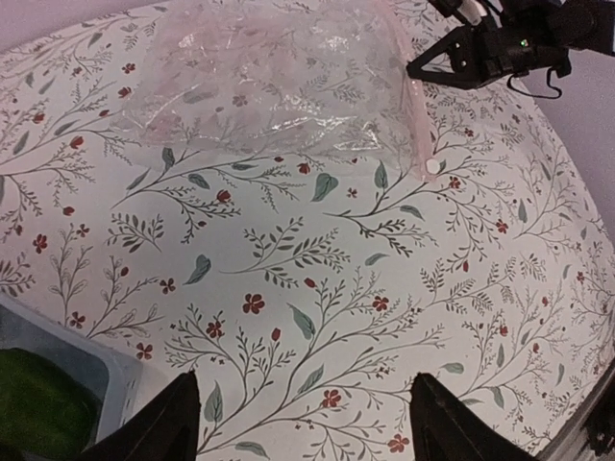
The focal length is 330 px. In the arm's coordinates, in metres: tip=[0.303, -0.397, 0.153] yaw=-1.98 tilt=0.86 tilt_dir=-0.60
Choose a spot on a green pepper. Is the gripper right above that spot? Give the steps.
Green pepper: at (48, 412)
Where the gripper would land: (263, 369)
Gap right in the picture ≈ -0.144 m
Gap up in the picture ≈ -0.044 m
Picture right, in the arm's axes = (cos(yaw), sin(yaw)) = (cos(-1.98), sin(-1.98)) = (-0.398, -0.917)
Picture up, in the arm's axes = (-sin(yaw), cos(yaw)) = (0.917, -0.398)
Move = gap right × picture right + gap up × picture up = -0.144 × (-0.398, -0.917) + (-0.044) × (0.917, -0.398) = (0.017, 0.150) m
New position = tip + move = (0.303, -0.397) + (0.017, 0.150) = (0.320, -0.247) m
Distance to move = √(0.017² + 0.150²) = 0.151 m
Lined up (within 0.02 m)? 0.151 ≥ 0.02, so no
